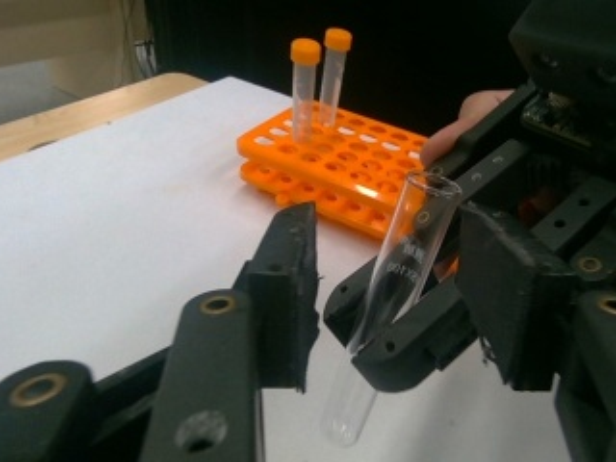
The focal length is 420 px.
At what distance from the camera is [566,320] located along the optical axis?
6.9 centimetres

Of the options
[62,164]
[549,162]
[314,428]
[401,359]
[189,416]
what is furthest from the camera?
[62,164]

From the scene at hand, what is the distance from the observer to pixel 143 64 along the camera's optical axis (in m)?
1.75

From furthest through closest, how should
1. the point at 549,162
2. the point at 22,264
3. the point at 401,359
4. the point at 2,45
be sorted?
the point at 2,45 → the point at 22,264 → the point at 549,162 → the point at 401,359

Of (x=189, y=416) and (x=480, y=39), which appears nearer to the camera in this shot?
(x=189, y=416)

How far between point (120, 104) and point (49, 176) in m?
0.19

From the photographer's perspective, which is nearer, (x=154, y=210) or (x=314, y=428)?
(x=314, y=428)

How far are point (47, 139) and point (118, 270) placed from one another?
0.25 m

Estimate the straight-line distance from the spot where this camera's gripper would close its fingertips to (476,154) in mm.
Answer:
70

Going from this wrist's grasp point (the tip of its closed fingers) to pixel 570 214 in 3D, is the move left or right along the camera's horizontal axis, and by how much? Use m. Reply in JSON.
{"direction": "right", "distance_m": 0.056}

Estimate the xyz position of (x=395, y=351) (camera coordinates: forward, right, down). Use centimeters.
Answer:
(11.1, 2.4, 3.3)

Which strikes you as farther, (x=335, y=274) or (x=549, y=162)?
(x=335, y=274)

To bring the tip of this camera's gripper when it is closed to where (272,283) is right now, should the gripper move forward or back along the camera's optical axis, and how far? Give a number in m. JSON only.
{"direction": "back", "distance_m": 0.034}

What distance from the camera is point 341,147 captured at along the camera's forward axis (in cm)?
35.8

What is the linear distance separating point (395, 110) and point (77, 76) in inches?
58.84

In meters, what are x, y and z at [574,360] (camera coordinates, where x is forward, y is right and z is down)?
(0.066, 0.045, 0.022)

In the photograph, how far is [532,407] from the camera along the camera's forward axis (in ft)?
0.77

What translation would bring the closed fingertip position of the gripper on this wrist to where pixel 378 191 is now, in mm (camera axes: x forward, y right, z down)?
(200, 33, -32)

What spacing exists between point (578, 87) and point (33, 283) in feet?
1.02

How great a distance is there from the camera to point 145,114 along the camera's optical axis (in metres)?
0.47

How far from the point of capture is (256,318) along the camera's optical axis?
0.08m

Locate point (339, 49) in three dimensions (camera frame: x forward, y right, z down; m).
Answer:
(0.336, 0.026, -0.147)

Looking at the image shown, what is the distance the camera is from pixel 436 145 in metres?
0.16

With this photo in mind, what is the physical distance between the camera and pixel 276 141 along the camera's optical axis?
0.36m

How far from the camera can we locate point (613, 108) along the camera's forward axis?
0.396 ft

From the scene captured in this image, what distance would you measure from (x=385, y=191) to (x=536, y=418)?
0.591 ft
